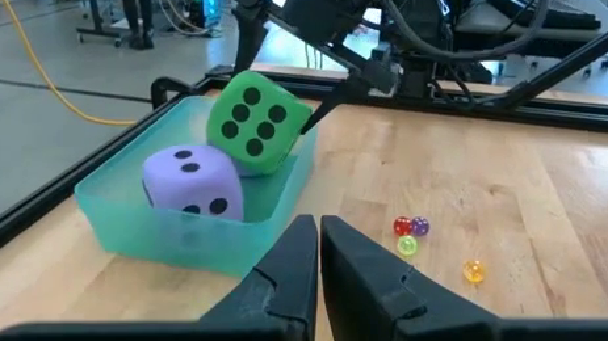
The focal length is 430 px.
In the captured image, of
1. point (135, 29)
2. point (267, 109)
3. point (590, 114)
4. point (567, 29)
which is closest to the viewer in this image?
point (267, 109)

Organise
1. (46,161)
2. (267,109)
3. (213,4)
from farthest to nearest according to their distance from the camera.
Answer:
(213,4) → (46,161) → (267,109)

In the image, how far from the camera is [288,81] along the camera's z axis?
0.779m

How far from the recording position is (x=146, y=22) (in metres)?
3.645

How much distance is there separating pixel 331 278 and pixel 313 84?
704 millimetres

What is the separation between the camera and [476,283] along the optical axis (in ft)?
1.245

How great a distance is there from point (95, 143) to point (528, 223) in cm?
221.5

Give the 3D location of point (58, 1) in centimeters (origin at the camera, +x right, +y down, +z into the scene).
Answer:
(-308.1, -211.6, 503.1)

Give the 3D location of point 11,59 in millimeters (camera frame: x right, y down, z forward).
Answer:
(-2522, -954, 3440)

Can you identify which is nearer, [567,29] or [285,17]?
[285,17]

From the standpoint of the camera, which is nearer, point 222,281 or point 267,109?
point 222,281

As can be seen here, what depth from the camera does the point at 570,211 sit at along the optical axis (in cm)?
48.0

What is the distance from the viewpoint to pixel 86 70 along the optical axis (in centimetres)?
321.3

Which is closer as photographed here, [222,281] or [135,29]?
[222,281]

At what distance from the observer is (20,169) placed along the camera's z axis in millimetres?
1944

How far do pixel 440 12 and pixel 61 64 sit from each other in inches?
137.73

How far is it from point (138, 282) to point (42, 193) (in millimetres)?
175

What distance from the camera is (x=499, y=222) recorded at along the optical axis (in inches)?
18.09

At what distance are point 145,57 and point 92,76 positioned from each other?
22.24 inches

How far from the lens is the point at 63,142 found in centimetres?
220.4

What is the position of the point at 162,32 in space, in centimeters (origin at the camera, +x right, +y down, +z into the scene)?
(-149.5, -145.8, 432.5)

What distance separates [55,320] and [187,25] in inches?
172.24

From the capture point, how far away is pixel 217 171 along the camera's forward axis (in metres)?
0.375
